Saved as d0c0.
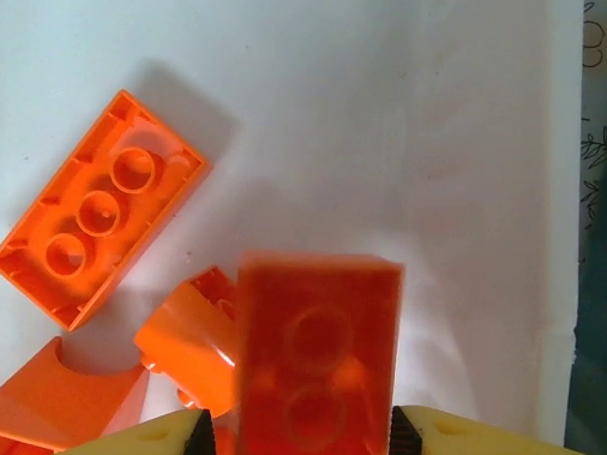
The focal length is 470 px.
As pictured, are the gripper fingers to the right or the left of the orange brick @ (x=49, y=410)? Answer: right
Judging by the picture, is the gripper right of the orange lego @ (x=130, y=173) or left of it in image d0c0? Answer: right
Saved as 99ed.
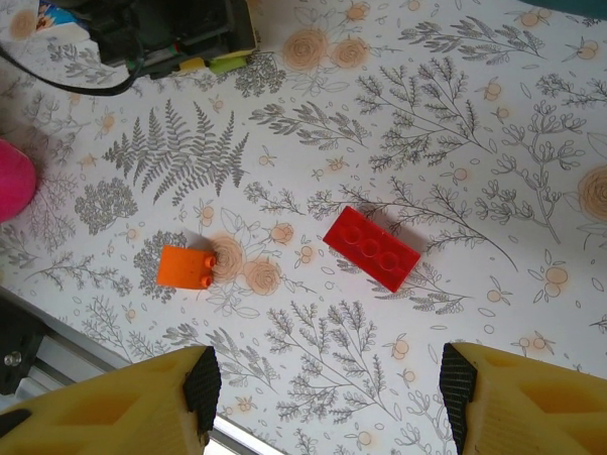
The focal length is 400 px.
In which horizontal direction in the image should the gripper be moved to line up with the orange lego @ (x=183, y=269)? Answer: left
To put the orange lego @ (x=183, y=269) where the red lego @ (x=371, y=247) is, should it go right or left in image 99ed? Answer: right
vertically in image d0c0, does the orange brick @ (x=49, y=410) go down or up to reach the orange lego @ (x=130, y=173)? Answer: up
